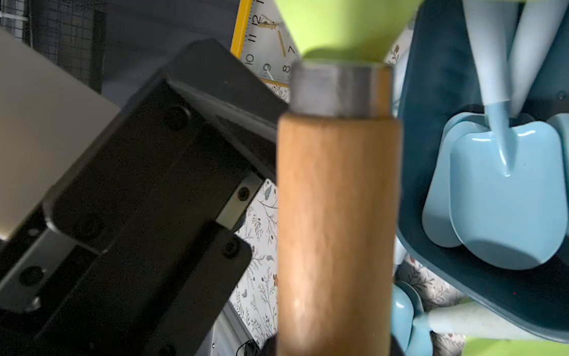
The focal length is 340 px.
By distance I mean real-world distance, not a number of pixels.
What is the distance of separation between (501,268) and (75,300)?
0.227 m

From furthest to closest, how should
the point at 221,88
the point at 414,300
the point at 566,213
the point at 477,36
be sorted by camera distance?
1. the point at 414,300
2. the point at 477,36
3. the point at 566,213
4. the point at 221,88

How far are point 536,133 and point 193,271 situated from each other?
206 mm

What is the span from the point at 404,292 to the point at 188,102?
266 millimetres

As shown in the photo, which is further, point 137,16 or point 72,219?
point 137,16

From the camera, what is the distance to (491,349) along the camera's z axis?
0.240 meters

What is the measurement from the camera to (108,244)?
0.109m

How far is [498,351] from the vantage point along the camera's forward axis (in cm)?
23.6

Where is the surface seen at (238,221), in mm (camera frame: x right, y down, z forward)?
(-16, 15, 134)

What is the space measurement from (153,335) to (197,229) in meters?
0.032

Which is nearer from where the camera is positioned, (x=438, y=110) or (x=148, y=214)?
(x=148, y=214)

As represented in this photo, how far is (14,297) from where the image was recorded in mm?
105

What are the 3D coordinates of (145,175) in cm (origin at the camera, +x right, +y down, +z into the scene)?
(-4.0, -0.1, 11.1)

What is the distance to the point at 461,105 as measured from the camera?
0.255 meters

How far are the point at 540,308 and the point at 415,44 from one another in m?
0.174

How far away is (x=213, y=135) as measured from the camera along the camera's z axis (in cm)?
12.2

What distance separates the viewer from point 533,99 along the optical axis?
0.214m

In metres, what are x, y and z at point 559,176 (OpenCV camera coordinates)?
(0.162, -0.001, 0.180)

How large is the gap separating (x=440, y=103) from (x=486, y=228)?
0.306ft

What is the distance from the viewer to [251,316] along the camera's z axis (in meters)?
0.652

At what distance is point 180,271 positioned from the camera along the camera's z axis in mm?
124

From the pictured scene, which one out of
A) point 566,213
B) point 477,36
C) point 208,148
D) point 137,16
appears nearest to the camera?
point 208,148

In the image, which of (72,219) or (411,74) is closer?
(72,219)
